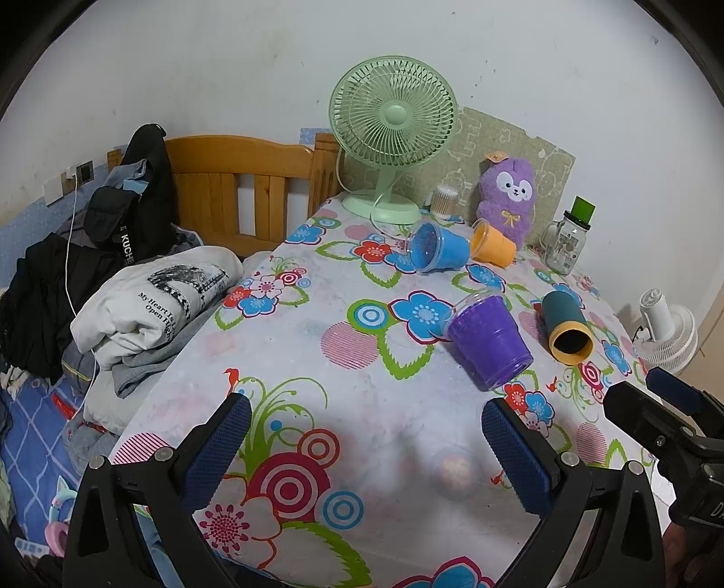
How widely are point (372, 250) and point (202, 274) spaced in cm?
32.6

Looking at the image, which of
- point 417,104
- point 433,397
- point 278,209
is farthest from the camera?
point 278,209

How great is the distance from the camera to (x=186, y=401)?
184 mm

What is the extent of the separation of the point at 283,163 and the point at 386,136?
1.094 ft

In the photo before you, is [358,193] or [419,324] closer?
[419,324]

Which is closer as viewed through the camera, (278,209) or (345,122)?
(345,122)

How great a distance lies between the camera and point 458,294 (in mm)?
371

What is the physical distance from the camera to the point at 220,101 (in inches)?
20.74

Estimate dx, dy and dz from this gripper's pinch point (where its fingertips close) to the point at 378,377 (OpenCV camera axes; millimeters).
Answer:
(13, 21, 112)

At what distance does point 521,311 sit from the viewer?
369mm

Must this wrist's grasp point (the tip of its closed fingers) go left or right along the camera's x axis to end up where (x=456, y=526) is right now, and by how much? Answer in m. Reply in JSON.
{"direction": "right", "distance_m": 0.065}

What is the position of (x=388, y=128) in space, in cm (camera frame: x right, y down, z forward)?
(3.9, -30.1, 37.4)

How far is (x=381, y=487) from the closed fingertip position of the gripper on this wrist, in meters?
0.093

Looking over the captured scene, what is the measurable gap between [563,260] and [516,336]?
43.9cm

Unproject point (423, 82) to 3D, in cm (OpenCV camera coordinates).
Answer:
(9.7, -38.2, 33.1)

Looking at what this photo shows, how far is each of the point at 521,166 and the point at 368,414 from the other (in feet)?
2.072

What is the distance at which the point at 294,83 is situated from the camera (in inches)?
19.48

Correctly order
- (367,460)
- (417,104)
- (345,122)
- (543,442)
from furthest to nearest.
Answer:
(345,122)
(417,104)
(367,460)
(543,442)

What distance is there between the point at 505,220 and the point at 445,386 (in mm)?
456

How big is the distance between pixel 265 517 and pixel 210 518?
3.8cm

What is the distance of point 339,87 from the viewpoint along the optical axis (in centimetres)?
34.2

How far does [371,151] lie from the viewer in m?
0.418

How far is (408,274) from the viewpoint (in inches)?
15.24

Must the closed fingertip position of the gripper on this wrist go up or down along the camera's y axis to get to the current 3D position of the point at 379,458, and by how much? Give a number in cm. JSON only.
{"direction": "down", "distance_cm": 7.1}

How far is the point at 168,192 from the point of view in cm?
61.9

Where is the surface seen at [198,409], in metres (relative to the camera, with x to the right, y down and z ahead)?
(-0.131, 0.075, 0.182)

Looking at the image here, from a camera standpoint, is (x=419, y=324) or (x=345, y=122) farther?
(x=345, y=122)
